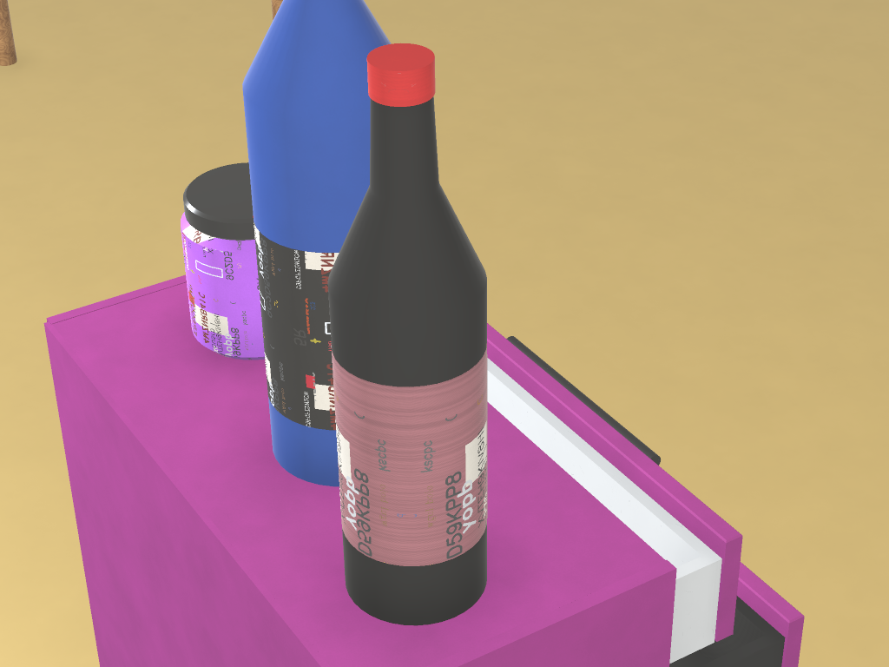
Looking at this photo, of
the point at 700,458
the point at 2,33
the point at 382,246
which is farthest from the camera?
the point at 2,33

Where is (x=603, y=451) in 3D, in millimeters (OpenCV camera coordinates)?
(96, 71, 1071)

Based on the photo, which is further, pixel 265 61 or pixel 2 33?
pixel 2 33

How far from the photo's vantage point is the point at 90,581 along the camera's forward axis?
50.08 inches

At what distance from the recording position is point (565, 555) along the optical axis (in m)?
0.96

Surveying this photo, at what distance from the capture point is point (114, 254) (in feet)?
6.38

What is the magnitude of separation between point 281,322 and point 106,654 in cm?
44.2

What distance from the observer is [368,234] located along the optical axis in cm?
81.3

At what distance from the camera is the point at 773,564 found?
1497 millimetres

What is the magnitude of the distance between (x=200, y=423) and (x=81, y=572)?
486mm

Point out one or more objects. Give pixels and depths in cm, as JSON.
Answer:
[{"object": "bottle", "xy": [410, 368], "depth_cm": 82.7}]

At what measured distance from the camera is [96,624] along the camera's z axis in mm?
1296

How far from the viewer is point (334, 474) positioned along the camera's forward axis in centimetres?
100.8

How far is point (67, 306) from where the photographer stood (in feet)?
6.09

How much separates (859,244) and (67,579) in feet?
3.10

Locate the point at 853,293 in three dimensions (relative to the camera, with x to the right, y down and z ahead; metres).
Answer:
(0.429, -0.041, 1.856)

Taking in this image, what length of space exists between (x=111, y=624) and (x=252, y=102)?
500 millimetres

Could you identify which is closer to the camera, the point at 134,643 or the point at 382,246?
the point at 382,246
